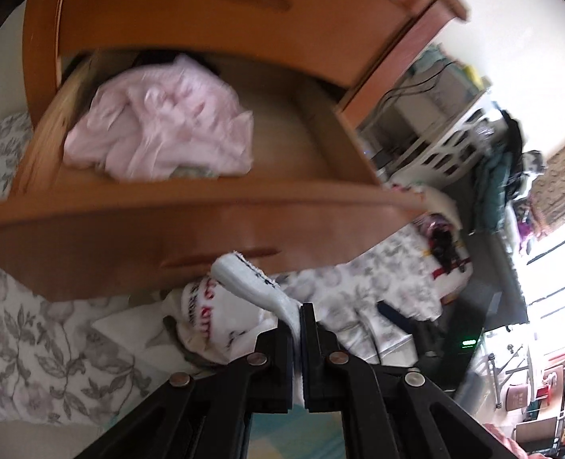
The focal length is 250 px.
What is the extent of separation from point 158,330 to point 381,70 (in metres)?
0.43

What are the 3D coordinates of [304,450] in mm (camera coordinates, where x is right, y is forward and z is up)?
(16, 141, -181)

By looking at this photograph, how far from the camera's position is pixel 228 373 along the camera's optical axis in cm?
6.8

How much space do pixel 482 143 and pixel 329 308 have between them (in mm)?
785

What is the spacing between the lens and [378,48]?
0.24m

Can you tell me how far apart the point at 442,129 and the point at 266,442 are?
33.42 inches

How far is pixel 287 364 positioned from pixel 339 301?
39.7cm

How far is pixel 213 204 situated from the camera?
123 millimetres

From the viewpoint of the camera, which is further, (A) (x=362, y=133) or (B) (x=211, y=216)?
(A) (x=362, y=133)

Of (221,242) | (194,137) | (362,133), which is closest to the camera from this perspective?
(221,242)

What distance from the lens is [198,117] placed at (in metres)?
0.24

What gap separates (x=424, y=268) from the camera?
622 mm

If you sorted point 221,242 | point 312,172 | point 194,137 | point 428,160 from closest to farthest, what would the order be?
1. point 221,242
2. point 194,137
3. point 312,172
4. point 428,160

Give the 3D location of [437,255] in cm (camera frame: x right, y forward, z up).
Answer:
(50.5, 68.3, -7.8)

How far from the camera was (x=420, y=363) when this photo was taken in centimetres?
17.8

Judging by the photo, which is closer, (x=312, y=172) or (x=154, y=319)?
(x=154, y=319)

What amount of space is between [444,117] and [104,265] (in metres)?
0.86

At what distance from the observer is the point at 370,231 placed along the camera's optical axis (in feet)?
0.78

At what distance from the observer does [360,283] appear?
0.49m

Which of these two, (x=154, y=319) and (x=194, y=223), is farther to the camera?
(x=154, y=319)

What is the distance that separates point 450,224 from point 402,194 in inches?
28.27

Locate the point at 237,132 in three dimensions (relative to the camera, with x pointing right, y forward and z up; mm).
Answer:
(-53, 268, 113)

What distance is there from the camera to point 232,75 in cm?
33.5
